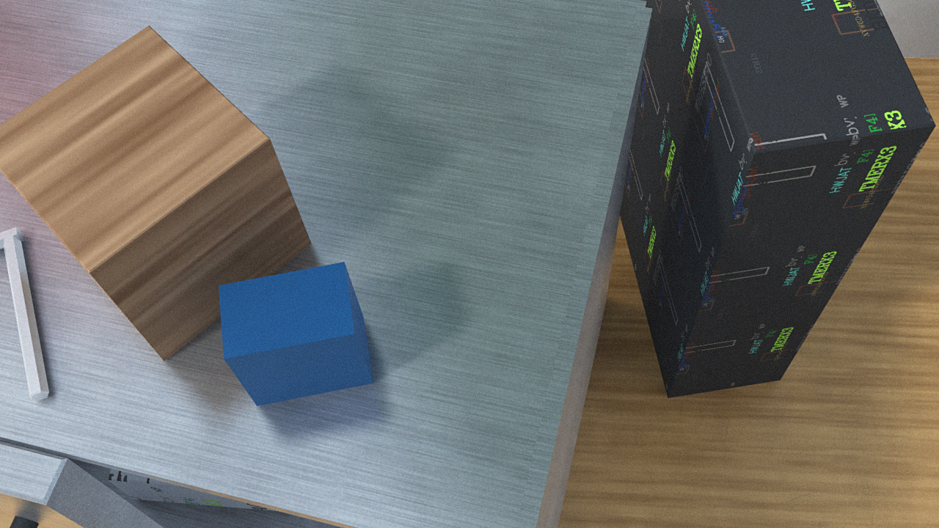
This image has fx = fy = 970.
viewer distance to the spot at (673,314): 48 cm
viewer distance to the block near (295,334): 26 cm
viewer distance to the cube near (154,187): 25 cm
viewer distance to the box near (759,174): 34 cm
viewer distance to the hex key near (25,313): 30 cm
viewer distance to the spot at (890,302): 55 cm
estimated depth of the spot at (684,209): 43 cm
